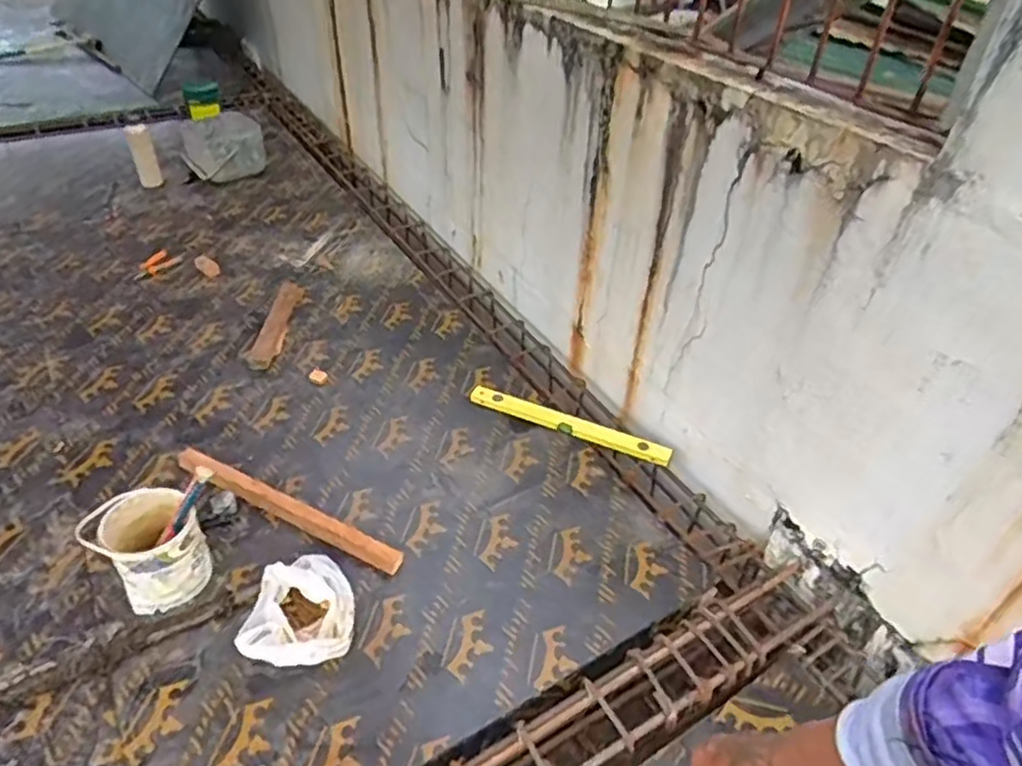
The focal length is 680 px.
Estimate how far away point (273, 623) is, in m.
1.375
